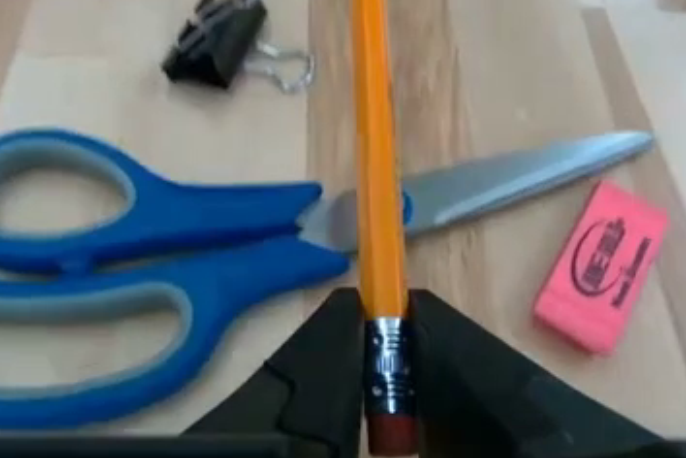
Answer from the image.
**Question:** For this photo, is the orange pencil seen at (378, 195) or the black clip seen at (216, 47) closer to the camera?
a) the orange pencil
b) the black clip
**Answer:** a

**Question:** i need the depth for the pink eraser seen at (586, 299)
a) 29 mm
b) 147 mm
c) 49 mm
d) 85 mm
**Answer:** b

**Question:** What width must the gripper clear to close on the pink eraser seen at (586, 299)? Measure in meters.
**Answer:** 0.020 m

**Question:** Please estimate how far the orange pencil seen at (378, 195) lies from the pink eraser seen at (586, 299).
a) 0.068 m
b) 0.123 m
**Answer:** a

